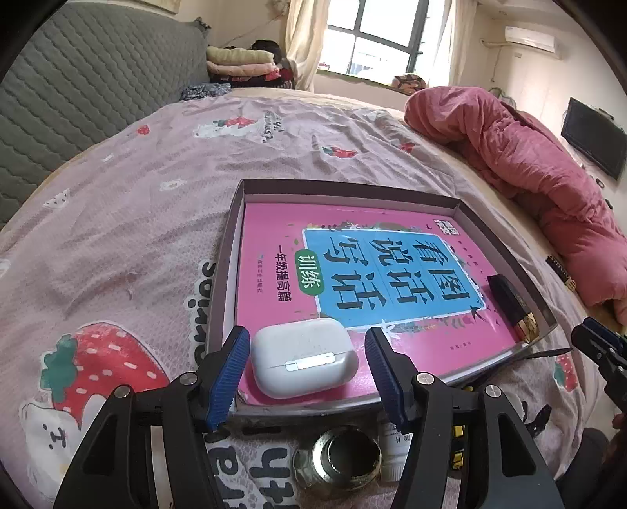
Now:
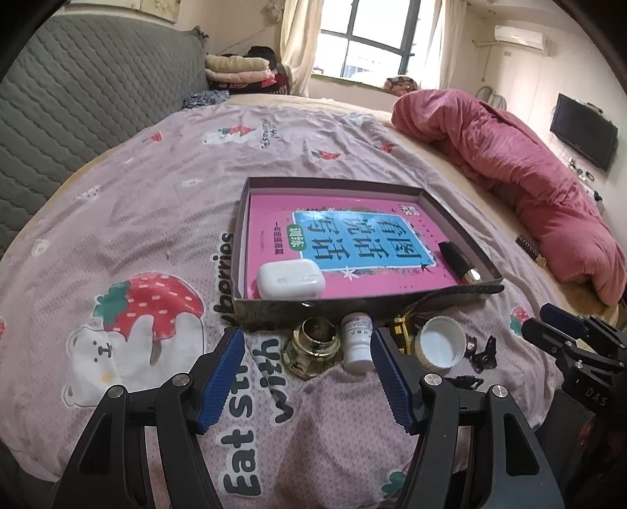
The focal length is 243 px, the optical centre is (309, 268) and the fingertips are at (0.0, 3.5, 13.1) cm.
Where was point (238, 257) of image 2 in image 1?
[222, 304]
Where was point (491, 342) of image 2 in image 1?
[543, 412]
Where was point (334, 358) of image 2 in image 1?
[369, 482]
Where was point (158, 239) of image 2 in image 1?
[117, 270]
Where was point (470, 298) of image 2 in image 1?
[523, 352]
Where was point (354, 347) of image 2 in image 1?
[399, 460]
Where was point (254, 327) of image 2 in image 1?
[250, 430]
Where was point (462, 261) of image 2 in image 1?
[517, 304]
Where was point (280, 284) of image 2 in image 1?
[289, 372]
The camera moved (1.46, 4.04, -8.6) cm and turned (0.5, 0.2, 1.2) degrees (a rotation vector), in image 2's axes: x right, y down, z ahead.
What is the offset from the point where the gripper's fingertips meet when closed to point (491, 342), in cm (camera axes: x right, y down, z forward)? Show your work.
In image 1: (543, 412)
Lens distortion: too large to triangulate
Depth ≈ 18.0 cm
Right of the camera ≈ 17.8 cm
Down from the camera ≈ 7.3 cm
From the fingertips = (right, down, depth) - fingertips = (17.8, 7.3, 18.0) - (0.0, 3.5, 13.1) = (17.8, 3.8, 4.9) cm
Between the fingers? no
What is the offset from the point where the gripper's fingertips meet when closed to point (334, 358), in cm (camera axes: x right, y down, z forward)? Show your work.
In image 1: (369, 482)
Lens distortion: too large to triangulate
Depth ≈ 17.4 cm
Right of the camera ≈ 1.9 cm
Down from the camera ≈ 6.8 cm
From the fingertips = (right, down, depth) - fingertips = (1.9, 6.8, 17.4) - (0.0, 3.5, 13.1) = (1.9, 3.3, 4.3) cm
Between the fingers? no
